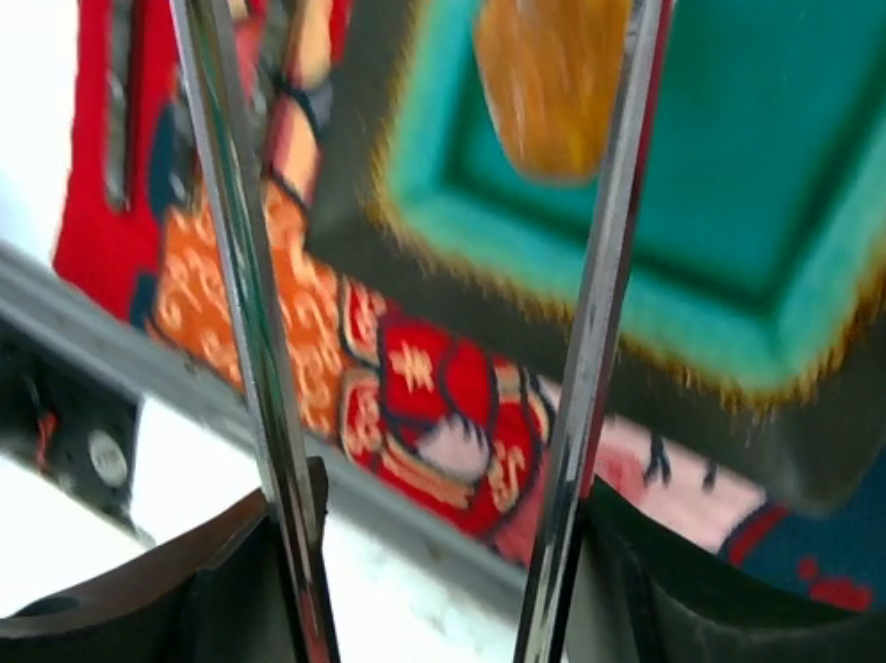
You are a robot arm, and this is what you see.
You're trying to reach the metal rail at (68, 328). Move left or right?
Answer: left
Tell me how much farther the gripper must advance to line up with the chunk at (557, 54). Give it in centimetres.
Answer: 11.7 centimetres
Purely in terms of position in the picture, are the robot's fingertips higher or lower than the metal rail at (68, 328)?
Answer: lower
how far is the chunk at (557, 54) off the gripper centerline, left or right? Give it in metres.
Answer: right 0.033 metres
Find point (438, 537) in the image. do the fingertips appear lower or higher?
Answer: higher
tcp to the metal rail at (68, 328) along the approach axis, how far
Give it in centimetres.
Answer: 19.8 centimetres
